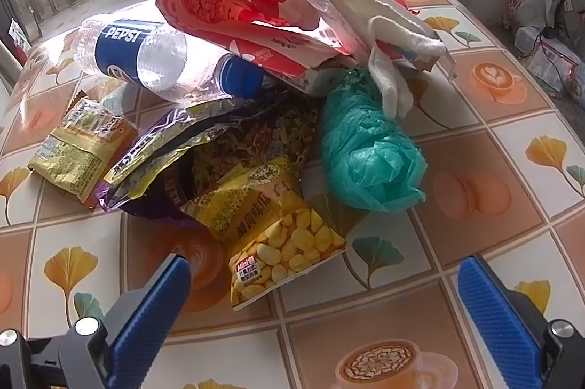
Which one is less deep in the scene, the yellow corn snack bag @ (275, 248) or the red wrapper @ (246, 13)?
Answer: the yellow corn snack bag
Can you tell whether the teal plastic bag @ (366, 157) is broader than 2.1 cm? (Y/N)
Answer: Y
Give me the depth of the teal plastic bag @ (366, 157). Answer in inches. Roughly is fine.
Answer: 7 in
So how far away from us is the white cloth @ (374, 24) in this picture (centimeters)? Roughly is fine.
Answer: 21 cm
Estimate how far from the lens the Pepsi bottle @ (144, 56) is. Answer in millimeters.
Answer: 228 mm
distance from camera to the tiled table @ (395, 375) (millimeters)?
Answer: 147 mm
